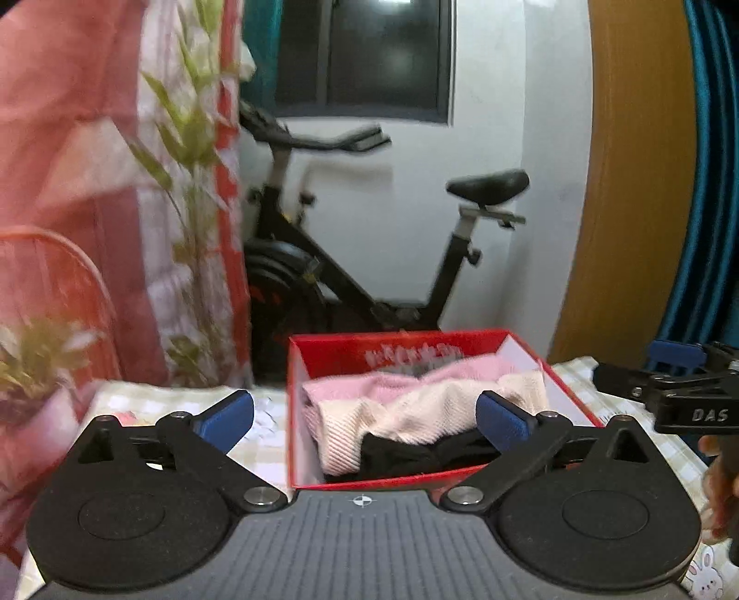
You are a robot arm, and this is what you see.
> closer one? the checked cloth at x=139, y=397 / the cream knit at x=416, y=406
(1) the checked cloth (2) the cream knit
(2)
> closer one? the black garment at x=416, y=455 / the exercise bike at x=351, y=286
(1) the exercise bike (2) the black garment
(2)
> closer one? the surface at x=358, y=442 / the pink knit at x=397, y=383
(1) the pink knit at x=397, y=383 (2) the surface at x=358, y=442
(2)
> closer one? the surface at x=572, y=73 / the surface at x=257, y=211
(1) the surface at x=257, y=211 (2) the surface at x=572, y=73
(2)
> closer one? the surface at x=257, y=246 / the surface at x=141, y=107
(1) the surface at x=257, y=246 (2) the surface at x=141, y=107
(2)
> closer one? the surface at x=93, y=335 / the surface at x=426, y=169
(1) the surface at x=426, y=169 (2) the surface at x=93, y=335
(2)
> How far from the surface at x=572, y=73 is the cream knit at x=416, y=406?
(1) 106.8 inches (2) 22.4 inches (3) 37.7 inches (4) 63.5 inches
(3)
